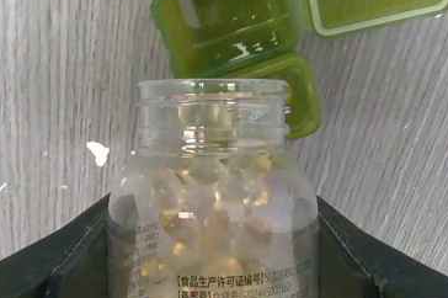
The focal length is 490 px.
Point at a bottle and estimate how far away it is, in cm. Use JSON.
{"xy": [212, 224], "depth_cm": 9.8}
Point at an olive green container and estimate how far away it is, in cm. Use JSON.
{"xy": [234, 17], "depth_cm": 14.2}
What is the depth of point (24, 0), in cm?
14.5
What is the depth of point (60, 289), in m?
0.08
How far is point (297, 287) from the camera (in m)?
0.10
